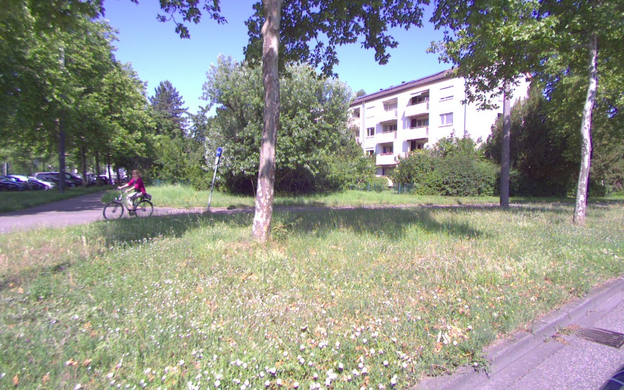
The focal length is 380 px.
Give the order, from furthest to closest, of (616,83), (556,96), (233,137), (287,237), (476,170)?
(476,170)
(556,96)
(233,137)
(616,83)
(287,237)

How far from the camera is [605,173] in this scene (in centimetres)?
3831

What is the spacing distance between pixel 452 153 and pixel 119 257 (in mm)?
34092

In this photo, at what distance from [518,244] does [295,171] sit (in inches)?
779

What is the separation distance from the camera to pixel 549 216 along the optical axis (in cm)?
1418

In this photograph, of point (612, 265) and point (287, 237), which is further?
point (287, 237)

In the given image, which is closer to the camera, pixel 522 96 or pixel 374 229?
pixel 374 229

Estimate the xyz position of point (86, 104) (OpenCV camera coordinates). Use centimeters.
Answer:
(-1874, -725, 3180)

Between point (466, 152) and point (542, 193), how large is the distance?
35.7 ft

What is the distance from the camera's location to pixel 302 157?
22.6 meters

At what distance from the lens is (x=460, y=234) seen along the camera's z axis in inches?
337

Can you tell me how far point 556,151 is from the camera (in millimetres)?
33632

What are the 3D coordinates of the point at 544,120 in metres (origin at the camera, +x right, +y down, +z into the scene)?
(22.10, -6.83, 36.35)

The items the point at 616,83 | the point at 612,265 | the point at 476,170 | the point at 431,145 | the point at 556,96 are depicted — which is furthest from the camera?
the point at 431,145

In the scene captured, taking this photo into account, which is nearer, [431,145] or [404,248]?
[404,248]

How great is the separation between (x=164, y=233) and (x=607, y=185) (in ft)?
163

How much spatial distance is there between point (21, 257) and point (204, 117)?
26429 millimetres

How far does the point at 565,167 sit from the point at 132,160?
41.4 m

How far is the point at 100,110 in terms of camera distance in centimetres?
3693

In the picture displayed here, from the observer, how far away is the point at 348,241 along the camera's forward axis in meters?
8.13

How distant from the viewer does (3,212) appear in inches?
631

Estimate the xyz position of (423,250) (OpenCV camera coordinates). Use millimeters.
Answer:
(2183, 1045, 7546)

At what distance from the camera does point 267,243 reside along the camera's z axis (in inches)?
291
